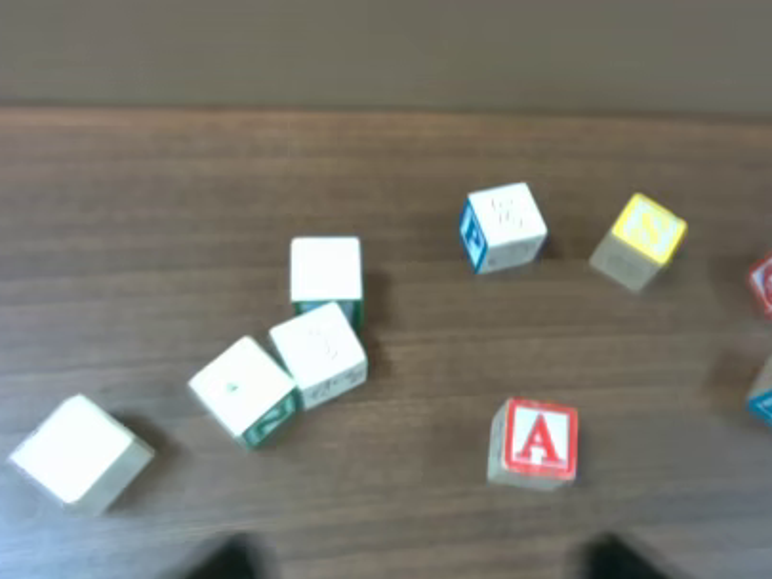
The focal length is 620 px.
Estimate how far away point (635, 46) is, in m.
0.316
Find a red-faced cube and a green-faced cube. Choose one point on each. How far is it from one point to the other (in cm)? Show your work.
Red-faced cube: pixel (532, 440), depth ≈ 25.0 cm
Green-faced cube: pixel (244, 389), depth ≈ 24.4 cm
Offset across the image ≈ 11.6 cm
Depth offset = 25.0 - 24.4 = 0.6 cm
Distance = √(offset across the image² + depth offset²) = √(11.6² + 0.6²) = 11.6 cm
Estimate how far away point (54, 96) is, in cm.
31.3
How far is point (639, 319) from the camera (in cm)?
31.2
